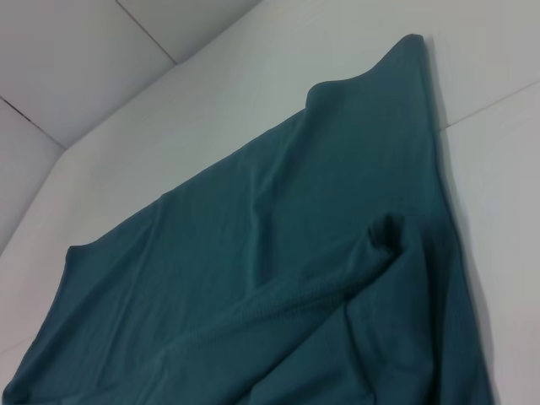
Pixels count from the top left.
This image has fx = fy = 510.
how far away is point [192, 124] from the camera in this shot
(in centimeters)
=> 74.1
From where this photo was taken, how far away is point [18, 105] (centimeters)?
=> 113.5
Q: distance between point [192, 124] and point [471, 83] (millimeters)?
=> 449
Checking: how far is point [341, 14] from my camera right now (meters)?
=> 0.629
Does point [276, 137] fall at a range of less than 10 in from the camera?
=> no
